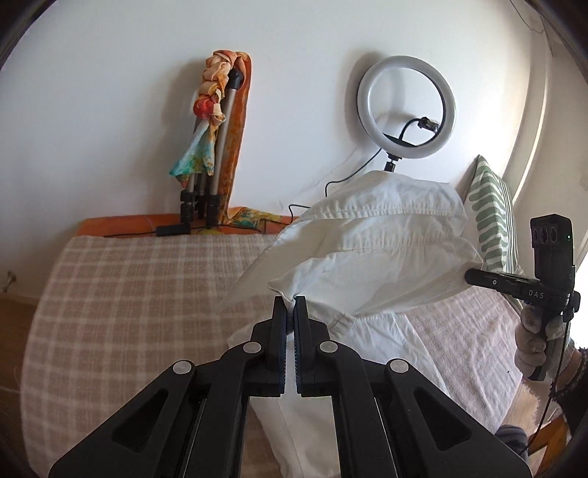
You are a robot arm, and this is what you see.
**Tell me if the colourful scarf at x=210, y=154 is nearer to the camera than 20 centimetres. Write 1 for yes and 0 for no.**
0

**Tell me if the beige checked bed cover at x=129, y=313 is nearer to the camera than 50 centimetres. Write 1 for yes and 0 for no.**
1

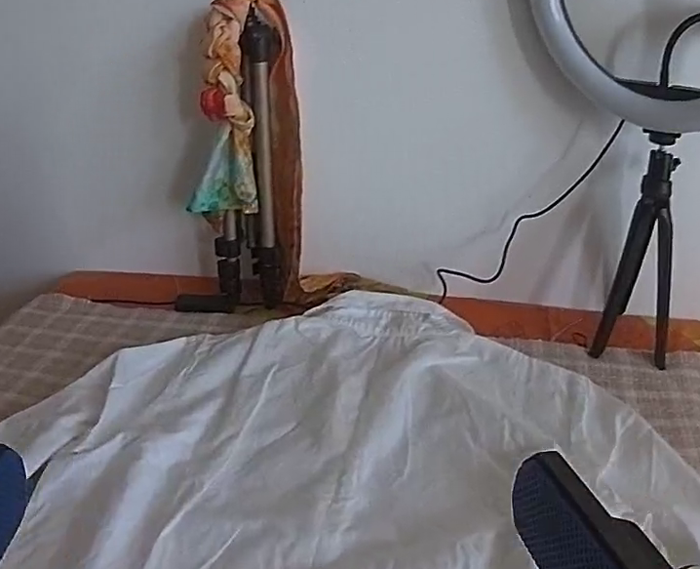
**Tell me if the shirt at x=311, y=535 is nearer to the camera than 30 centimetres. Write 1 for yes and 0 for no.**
0

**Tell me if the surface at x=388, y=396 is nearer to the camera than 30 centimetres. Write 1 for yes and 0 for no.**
0

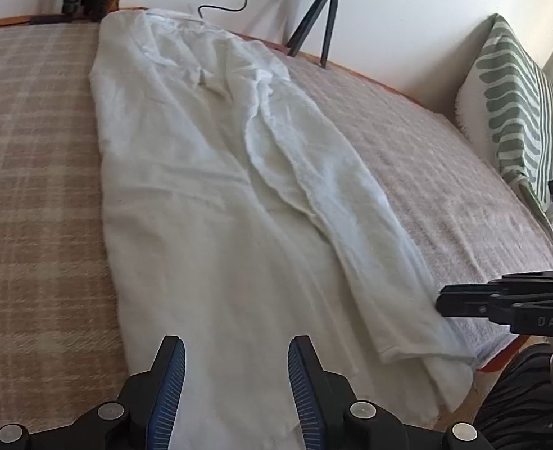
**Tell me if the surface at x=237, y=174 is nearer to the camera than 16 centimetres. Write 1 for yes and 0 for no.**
0

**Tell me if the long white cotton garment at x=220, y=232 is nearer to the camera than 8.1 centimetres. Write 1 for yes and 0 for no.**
0

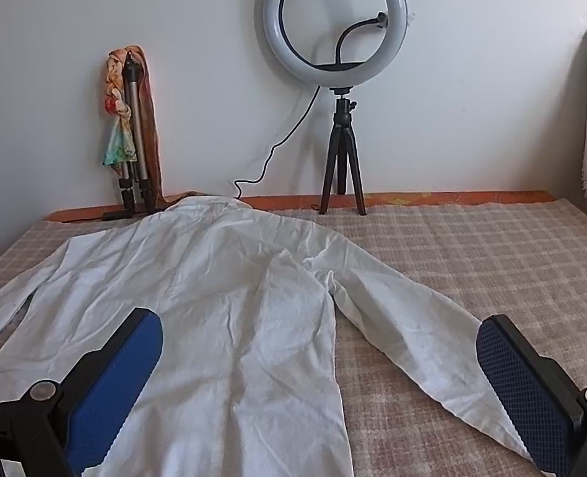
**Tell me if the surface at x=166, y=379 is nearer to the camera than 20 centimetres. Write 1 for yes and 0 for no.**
0

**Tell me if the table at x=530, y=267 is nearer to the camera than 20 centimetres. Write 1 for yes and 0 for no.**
0

